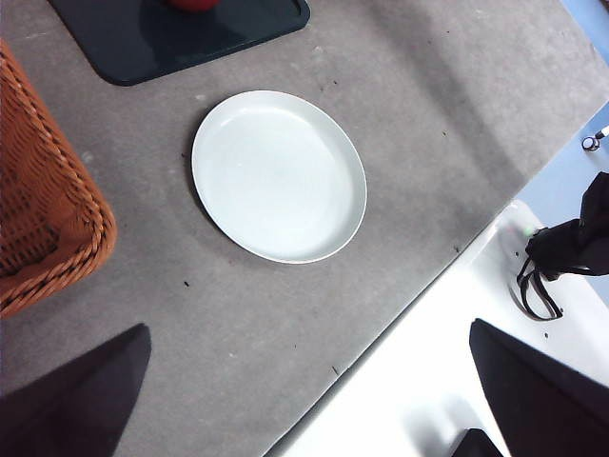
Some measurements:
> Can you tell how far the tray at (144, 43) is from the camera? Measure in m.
Approx. 0.425 metres.
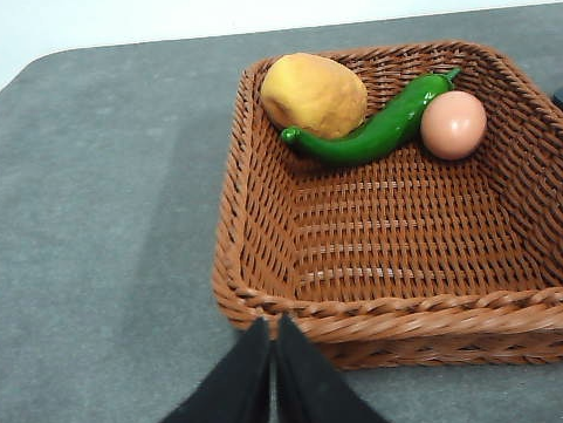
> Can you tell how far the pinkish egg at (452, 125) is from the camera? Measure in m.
Approx. 0.354 metres.
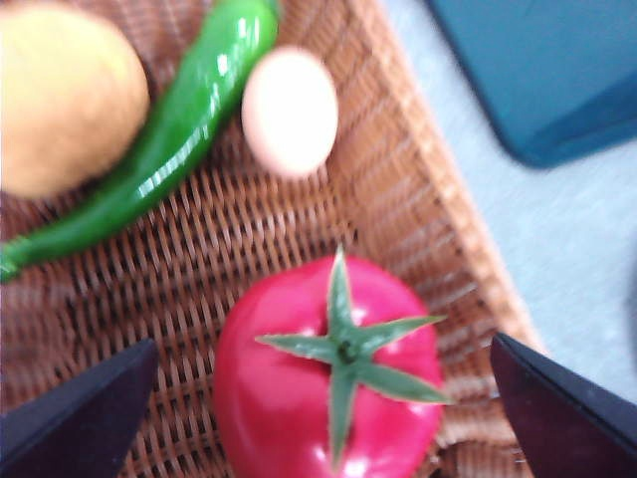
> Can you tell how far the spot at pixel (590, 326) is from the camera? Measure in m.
Approx. 0.232 metres.
